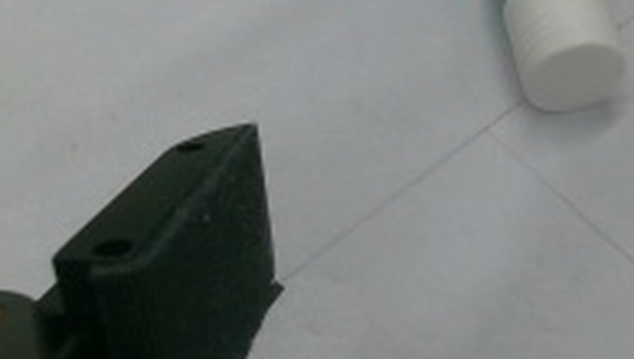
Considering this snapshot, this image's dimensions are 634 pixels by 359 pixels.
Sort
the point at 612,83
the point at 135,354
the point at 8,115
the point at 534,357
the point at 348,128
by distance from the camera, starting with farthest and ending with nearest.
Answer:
the point at 8,115
the point at 348,128
the point at 612,83
the point at 534,357
the point at 135,354

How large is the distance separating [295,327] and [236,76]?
76 mm

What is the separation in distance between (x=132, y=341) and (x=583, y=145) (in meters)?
0.129

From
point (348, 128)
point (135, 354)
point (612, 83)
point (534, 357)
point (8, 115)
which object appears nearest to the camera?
point (135, 354)

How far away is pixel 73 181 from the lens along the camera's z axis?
195 millimetres

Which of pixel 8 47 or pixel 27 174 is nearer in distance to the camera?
pixel 27 174

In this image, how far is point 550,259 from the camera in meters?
0.157

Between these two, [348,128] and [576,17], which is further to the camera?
[348,128]

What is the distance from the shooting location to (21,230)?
19.0cm

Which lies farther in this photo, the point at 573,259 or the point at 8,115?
the point at 8,115

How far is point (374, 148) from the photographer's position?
18.3 cm

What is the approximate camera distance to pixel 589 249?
156 millimetres

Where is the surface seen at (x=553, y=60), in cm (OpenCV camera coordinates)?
(5.5, -2.8, 16.1)

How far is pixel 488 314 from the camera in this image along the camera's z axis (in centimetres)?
15.3

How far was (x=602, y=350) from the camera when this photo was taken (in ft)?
0.469

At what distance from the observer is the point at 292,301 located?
165 mm

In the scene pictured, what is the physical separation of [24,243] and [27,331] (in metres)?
0.118

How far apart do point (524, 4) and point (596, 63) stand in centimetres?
2.3

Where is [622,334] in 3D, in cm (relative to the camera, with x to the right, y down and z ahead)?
(6.6, 3.4, 14.4)

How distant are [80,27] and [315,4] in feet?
0.221

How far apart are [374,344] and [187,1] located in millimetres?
121

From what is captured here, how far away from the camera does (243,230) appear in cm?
10.2

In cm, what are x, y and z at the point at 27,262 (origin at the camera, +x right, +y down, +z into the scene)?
(-6.7, 2.1, 18.4)
